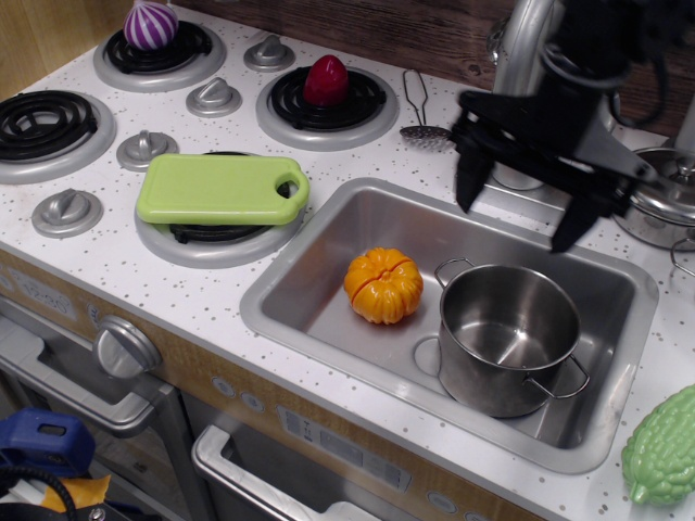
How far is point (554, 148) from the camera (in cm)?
32.1
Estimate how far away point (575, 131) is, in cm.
30.9
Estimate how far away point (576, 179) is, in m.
0.336
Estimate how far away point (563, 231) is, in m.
0.353
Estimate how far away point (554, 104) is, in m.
0.305
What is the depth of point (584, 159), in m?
0.320
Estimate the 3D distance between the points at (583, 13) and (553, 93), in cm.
3.9
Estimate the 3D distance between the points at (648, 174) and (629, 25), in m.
0.081
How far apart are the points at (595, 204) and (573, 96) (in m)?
0.060
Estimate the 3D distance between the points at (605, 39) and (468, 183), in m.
0.113
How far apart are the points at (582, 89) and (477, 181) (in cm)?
9.0
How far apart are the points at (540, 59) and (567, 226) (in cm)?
9.5
